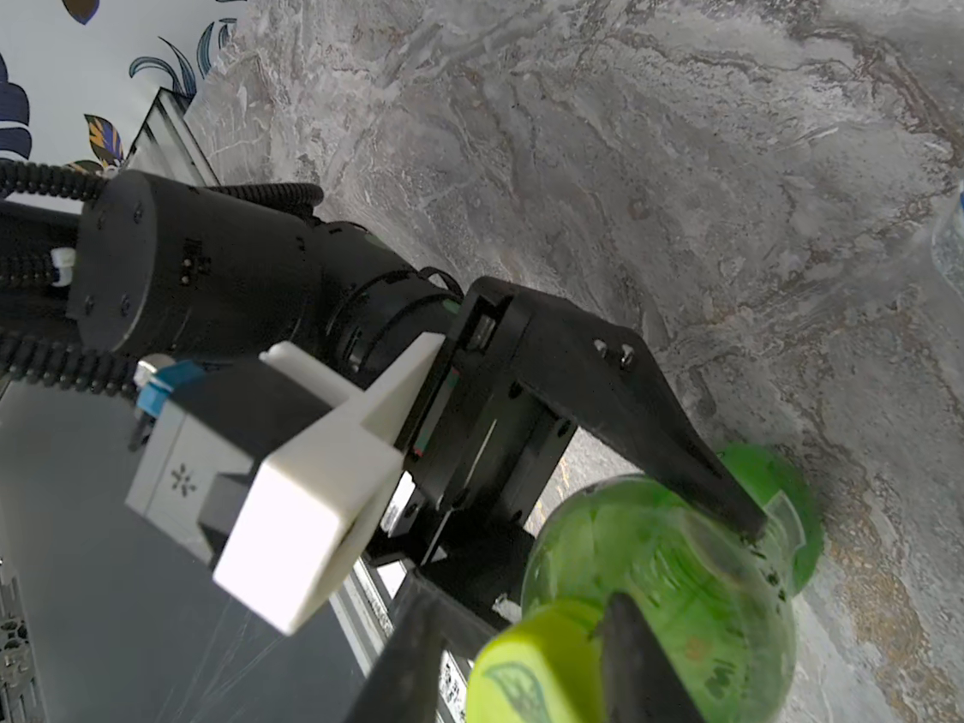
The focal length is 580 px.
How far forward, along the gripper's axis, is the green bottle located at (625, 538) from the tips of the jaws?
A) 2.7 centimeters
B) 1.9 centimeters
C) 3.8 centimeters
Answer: C
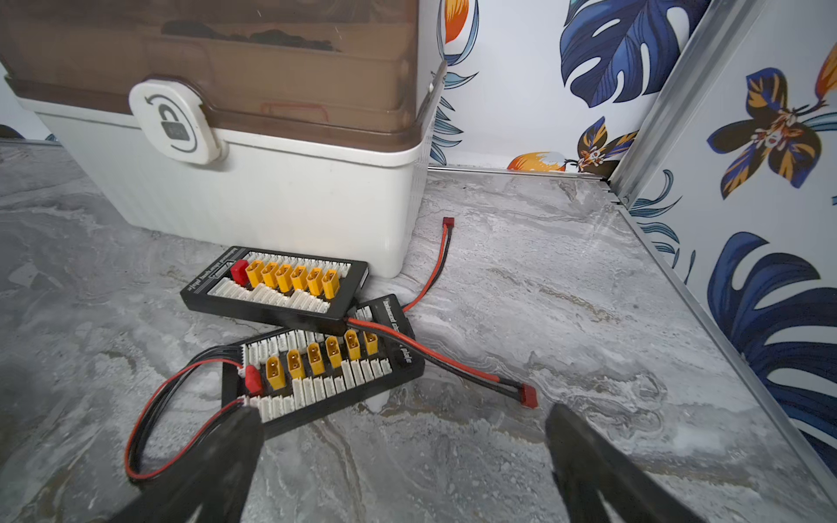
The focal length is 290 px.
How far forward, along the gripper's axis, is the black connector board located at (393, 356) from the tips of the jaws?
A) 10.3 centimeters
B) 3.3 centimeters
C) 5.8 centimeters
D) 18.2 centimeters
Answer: A
